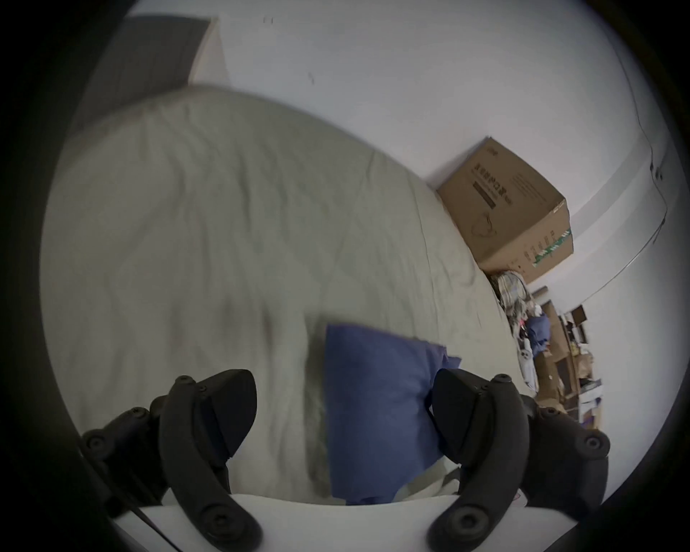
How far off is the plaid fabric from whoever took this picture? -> 68.9 centimetres
